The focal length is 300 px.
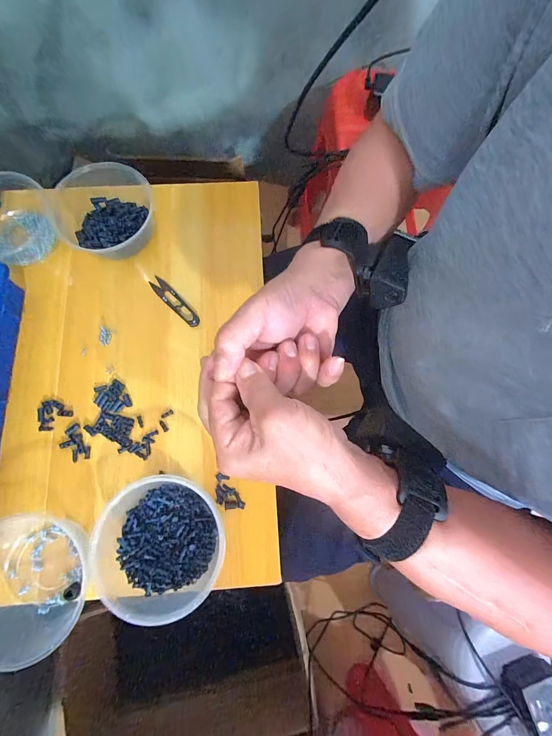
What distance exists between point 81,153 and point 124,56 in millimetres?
255

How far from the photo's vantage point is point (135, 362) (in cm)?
42.0

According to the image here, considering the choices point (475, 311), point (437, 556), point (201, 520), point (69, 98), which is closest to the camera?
point (437, 556)

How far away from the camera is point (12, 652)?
311mm

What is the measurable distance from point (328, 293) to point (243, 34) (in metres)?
0.680

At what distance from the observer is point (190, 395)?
0.417 metres

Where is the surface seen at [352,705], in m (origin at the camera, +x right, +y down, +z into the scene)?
(0.194, 0.849, 0.751)

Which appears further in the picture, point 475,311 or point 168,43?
point 168,43

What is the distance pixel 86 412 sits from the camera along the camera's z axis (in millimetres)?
401

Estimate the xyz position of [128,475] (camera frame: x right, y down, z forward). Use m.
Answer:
(-0.191, 0.140, 0.388)

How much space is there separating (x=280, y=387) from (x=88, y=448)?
0.307m

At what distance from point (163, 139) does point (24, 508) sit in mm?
877

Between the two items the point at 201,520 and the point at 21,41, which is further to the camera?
the point at 21,41

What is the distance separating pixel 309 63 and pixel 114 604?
1047mm

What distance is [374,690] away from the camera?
75.6 cm

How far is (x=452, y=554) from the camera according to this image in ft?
0.639

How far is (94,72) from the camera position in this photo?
628mm

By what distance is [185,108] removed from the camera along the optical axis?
746 mm

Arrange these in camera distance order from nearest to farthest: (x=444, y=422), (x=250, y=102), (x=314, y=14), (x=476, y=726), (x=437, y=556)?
1. (x=437, y=556)
2. (x=444, y=422)
3. (x=476, y=726)
4. (x=314, y=14)
5. (x=250, y=102)

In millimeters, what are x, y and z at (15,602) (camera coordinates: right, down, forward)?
(-311, 280, 356)

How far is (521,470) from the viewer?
0.210 metres

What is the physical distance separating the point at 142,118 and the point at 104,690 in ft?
4.484

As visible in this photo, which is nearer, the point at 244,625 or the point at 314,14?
the point at 314,14
